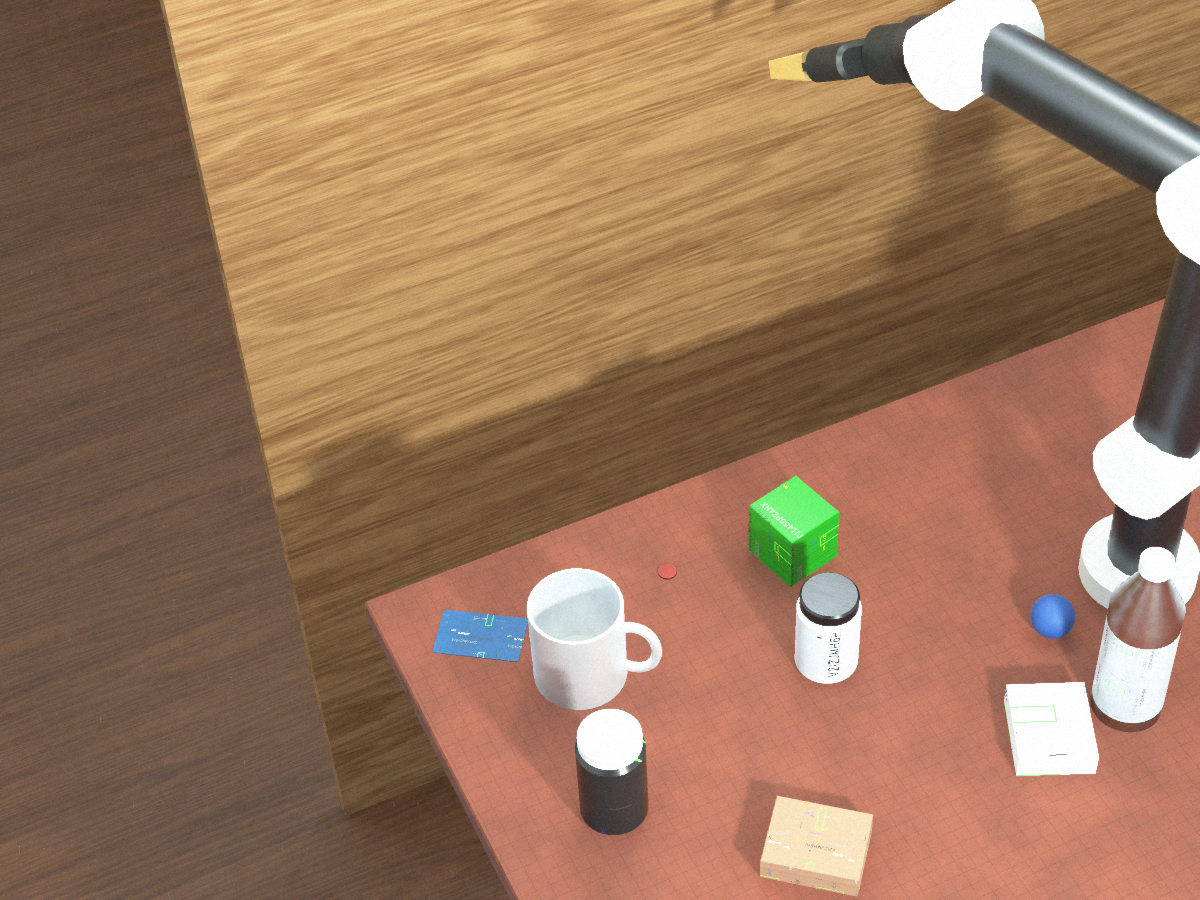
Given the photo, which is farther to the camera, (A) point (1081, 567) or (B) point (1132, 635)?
(A) point (1081, 567)

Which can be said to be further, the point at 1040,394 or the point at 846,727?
the point at 1040,394

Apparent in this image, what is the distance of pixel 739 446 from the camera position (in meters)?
2.85

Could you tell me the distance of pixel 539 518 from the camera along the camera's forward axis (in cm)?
277.0

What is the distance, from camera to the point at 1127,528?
2.14 meters

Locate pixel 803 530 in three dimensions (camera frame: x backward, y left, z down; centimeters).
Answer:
(-219.1, -19.9, 7.9)

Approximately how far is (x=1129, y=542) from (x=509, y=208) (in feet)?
2.43

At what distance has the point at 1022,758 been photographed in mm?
2050

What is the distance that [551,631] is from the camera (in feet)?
7.14

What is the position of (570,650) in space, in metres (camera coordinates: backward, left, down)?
(-2.074, 0.027, 0.186)

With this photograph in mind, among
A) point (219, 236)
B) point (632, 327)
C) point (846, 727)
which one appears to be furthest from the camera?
point (632, 327)

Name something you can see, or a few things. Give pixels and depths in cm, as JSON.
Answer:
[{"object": "ball", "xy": [1052, 616], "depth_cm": 214.6}]

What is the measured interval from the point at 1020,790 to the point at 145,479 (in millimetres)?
1783

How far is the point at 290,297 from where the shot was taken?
7.703ft

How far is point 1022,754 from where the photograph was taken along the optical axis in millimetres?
2053

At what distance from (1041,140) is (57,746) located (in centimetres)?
156.2

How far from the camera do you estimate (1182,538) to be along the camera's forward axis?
2209 millimetres

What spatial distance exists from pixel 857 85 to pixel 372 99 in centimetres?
58.9
